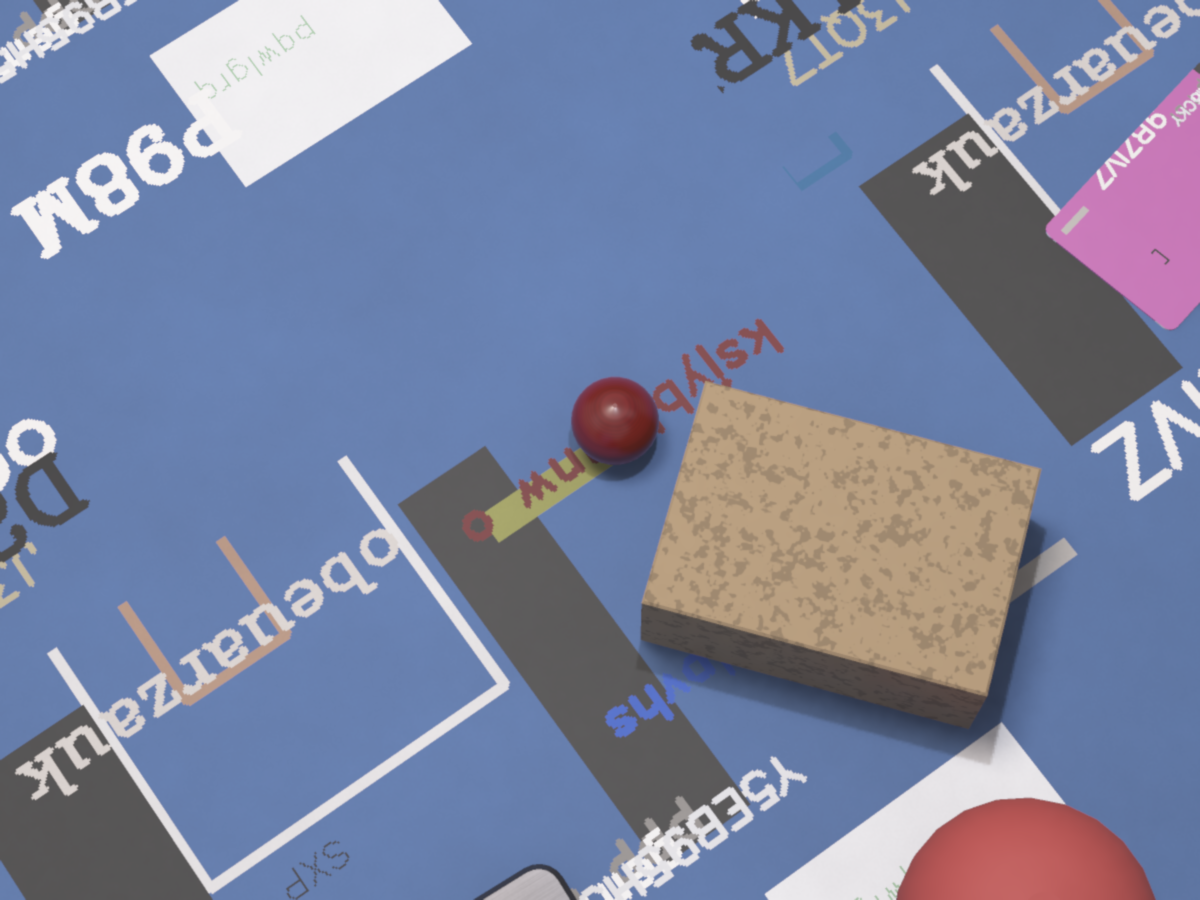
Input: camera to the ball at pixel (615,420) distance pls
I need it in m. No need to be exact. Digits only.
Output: 0.81
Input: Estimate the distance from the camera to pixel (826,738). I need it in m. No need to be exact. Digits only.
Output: 0.80
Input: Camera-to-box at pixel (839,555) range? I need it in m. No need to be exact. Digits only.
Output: 0.78
